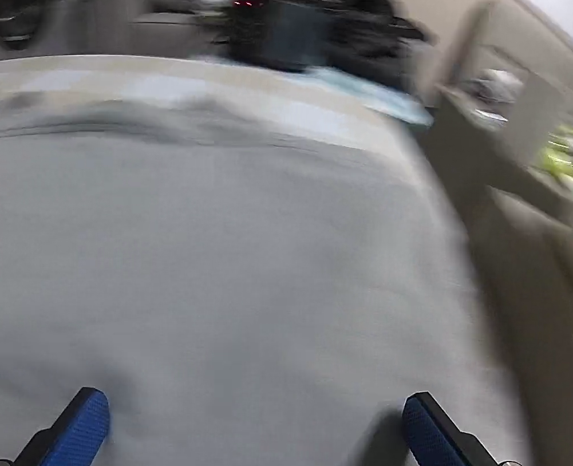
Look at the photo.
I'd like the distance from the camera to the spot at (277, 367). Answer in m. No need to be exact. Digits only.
0.13
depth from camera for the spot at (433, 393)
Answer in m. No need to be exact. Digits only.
0.15
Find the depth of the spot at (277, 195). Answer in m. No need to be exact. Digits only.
0.22
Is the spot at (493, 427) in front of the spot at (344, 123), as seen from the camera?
Yes.
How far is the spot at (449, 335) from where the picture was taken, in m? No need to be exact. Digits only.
0.18
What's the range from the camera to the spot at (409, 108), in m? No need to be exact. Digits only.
0.95
